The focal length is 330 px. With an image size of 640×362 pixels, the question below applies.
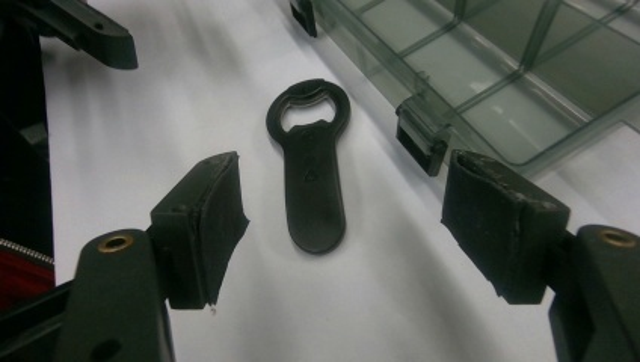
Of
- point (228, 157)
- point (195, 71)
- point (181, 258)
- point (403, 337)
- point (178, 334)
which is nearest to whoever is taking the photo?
point (181, 258)

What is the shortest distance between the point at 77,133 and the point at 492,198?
0.259 metres

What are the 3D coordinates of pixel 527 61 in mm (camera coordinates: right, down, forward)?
(100, -57, 156)

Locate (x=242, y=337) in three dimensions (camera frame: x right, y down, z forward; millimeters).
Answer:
(-33, 67, 139)

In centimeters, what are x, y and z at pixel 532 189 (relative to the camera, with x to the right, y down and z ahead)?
(4.9, 0.2, 7.6)

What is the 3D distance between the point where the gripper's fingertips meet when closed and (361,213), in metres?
0.040

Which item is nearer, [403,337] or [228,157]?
[228,157]

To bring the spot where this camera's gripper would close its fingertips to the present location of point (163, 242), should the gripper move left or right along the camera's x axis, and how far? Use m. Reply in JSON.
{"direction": "left", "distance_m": 0.042}

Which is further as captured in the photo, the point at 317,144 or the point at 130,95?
the point at 130,95

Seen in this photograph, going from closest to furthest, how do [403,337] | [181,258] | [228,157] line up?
[181,258] → [228,157] → [403,337]

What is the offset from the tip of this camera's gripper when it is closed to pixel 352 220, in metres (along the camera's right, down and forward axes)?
(0.006, 0.012, 0.038)

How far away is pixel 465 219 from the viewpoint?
0.092 meters

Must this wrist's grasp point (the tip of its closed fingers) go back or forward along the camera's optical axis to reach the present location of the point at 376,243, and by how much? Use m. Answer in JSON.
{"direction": "forward", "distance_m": 0.031}

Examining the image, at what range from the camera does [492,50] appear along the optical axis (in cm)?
17.2

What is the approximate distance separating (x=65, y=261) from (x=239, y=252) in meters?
0.104

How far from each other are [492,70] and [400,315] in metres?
0.129

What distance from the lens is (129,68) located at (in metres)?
0.153

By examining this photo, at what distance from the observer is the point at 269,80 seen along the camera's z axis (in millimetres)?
203

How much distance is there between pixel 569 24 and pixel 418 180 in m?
0.116

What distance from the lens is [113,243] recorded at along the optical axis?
0.230 feet

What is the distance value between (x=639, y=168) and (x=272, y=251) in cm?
15.7

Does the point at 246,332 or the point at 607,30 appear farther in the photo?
the point at 607,30

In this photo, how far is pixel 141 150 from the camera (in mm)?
203

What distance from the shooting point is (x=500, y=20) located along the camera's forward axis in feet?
0.530

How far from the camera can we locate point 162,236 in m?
0.069

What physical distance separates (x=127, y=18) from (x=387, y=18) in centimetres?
22.2

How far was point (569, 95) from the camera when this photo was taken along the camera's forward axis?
0.485 feet
